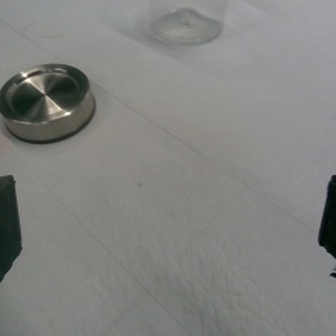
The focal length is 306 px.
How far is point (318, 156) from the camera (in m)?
0.209
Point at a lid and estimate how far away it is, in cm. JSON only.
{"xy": [48, 103], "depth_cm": 22.7}
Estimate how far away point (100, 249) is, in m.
0.177
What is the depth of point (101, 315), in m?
0.156
